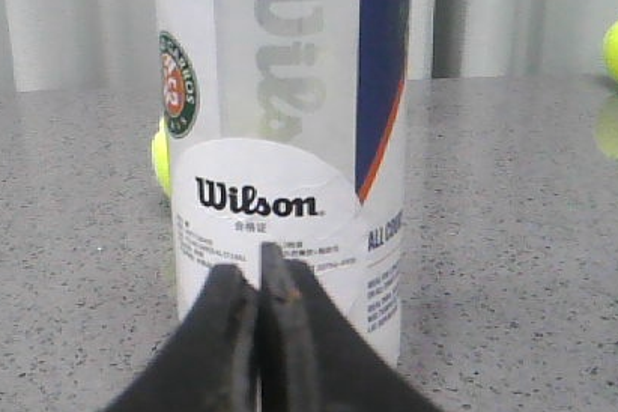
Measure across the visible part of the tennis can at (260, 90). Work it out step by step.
True size ≈ 6.8 cm
Edges: (163, 90), (403, 90)
Size in pixels = 403 − 163 = 240 px
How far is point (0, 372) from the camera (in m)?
0.28
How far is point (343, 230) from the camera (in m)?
0.21
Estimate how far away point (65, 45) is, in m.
0.66
